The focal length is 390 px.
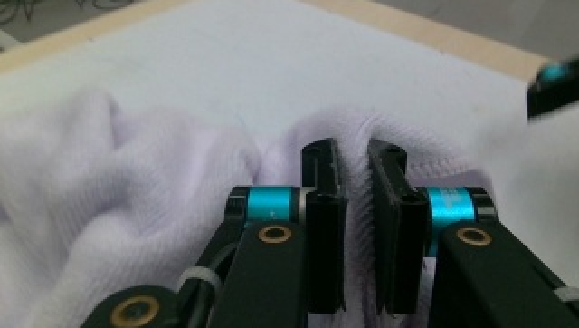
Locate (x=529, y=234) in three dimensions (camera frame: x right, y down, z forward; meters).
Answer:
(0.137, 0.040, 0.216)

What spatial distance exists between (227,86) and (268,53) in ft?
0.198

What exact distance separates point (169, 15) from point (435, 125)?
0.280 metres

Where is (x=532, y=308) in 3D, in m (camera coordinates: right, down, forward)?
(0.033, 0.020, 0.052)

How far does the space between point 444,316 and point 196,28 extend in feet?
1.196

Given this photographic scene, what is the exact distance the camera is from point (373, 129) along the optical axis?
4.45 inches

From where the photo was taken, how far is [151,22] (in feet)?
1.252

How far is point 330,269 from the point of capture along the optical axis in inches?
3.23

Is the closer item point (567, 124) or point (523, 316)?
point (523, 316)

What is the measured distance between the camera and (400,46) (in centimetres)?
36.8

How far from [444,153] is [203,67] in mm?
251

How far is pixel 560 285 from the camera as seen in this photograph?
61 millimetres

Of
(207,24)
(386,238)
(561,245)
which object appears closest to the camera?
(386,238)

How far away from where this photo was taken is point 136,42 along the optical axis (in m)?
0.354

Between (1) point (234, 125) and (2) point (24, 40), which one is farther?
(2) point (24, 40)

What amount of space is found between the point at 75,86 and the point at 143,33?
9.2cm

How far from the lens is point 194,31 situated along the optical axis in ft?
1.218

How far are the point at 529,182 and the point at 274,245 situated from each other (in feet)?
0.778

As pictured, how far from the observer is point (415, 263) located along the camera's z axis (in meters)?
0.080

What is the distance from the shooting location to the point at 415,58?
1.155ft

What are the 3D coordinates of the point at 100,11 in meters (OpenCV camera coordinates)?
(-0.860, -0.695, 1.816)

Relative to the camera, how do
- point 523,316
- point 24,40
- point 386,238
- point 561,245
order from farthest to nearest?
1. point 24,40
2. point 561,245
3. point 386,238
4. point 523,316

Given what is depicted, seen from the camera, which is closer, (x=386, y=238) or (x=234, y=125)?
(x=386, y=238)
